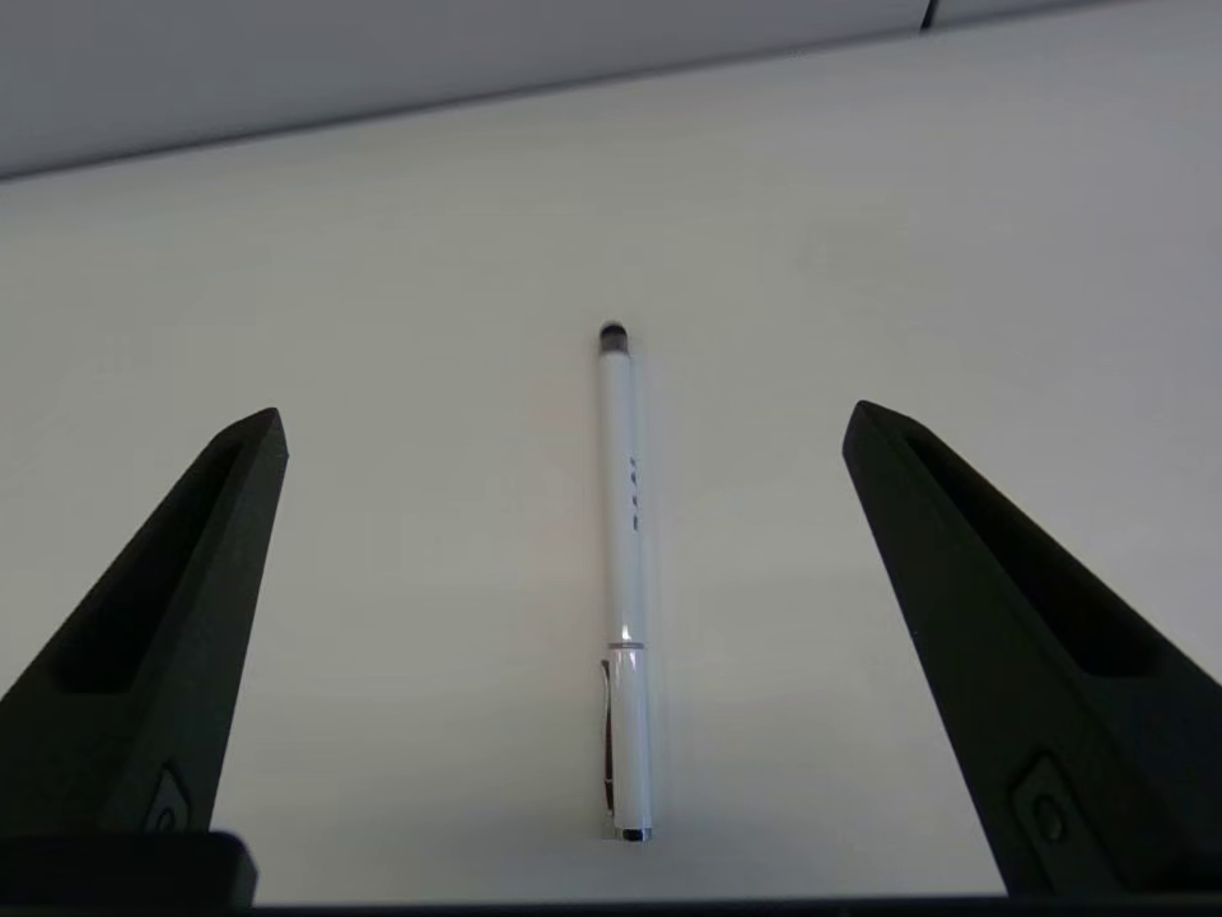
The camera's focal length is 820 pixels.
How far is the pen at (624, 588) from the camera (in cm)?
22.7
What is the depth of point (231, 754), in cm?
23.7
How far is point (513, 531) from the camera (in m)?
0.239
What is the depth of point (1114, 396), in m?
0.216
